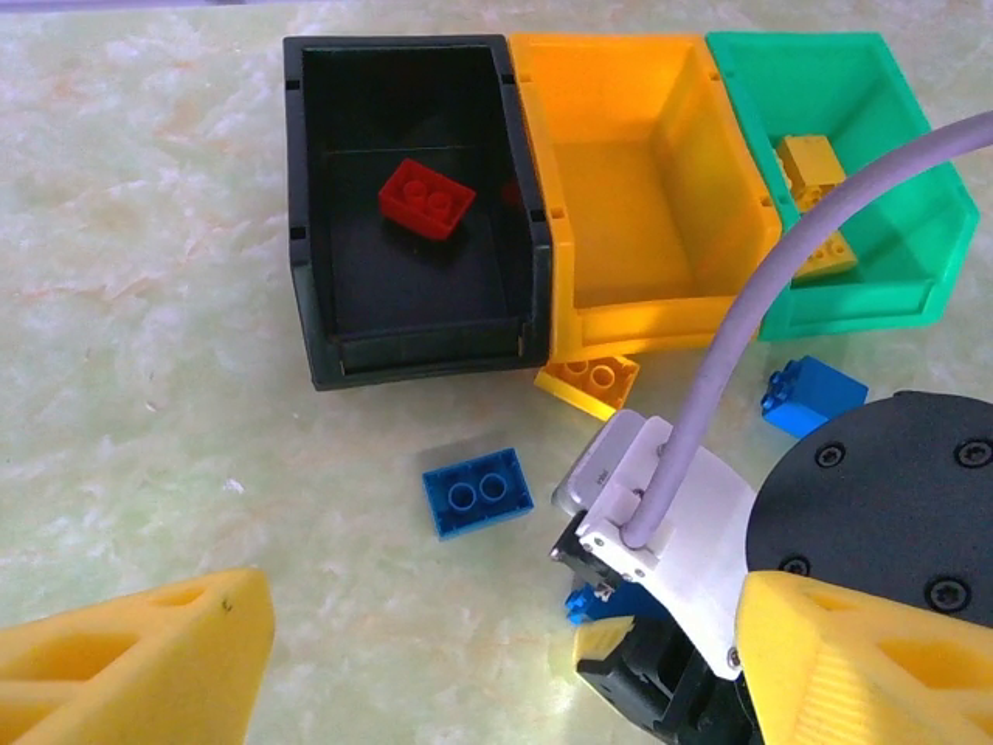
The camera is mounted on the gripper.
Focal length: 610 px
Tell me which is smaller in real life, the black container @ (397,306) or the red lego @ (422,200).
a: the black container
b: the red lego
b
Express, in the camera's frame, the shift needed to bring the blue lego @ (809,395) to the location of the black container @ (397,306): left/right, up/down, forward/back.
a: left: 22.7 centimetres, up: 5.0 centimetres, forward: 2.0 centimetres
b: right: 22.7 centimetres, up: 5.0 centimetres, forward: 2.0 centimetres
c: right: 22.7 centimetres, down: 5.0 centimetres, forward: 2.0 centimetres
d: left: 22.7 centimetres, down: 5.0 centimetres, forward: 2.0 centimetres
a
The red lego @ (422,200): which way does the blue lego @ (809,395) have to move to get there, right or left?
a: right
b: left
b
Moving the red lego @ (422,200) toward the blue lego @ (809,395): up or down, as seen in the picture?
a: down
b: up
a
